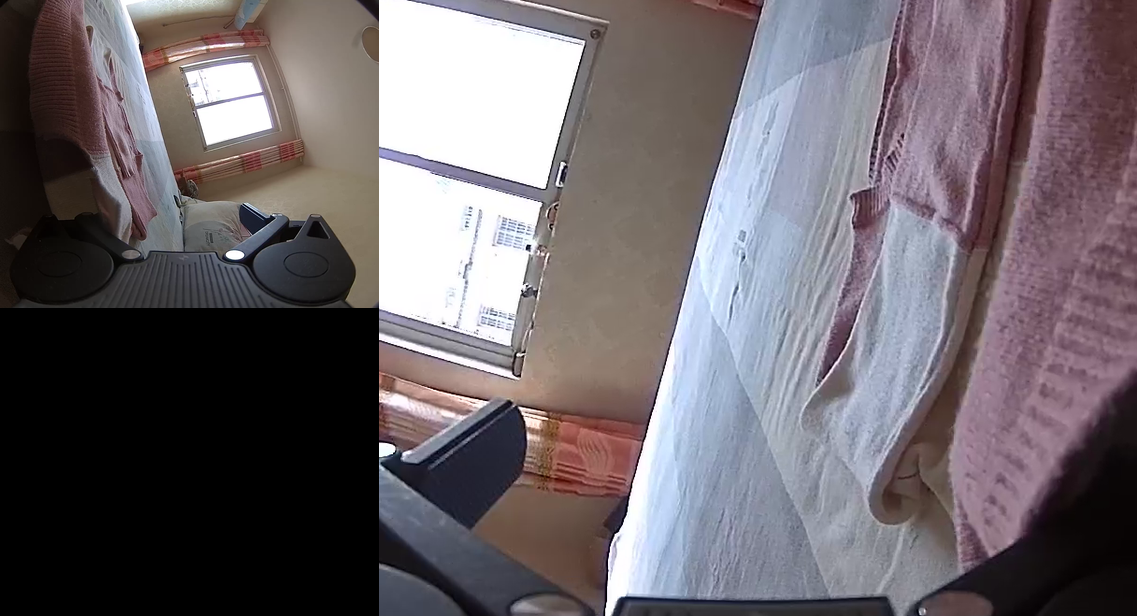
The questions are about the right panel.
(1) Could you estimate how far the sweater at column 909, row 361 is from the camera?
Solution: 35.9 cm
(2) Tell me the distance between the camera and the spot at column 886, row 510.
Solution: 32.9 cm
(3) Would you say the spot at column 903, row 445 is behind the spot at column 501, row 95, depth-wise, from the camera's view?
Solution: no
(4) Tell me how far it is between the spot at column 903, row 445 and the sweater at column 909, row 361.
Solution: 5.3 cm
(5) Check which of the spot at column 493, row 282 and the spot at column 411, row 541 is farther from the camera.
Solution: the spot at column 493, row 282
